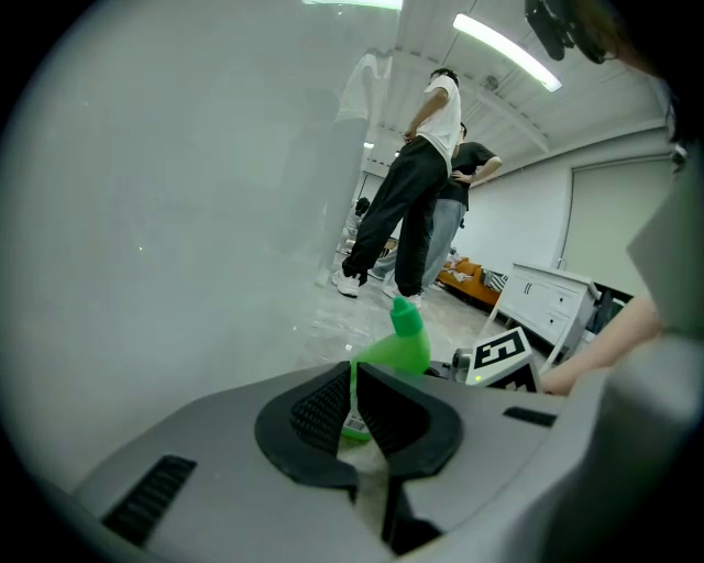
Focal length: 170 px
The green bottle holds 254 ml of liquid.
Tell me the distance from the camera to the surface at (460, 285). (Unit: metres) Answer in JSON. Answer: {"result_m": 2.31}
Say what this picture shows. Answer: It is a wide-angle view past a gripper's black jaws towards a green bottle, with two people standing in a white room behind it.
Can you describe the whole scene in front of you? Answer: A green bottle sits just beyond my black gripper jaws, with a white block bearing a black-and-white marker to its right. Two people stand further back in a bright room, near a white cabinet and something orange. A large pale, glossy surface fills the left side of the view.
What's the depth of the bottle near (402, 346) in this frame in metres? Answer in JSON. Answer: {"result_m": 0.17}
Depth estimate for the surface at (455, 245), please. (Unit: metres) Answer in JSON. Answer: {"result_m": 3.81}
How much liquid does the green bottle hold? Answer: 254 ml
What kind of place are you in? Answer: I am indoors, in a bright room with white walls and long ceiling lights.
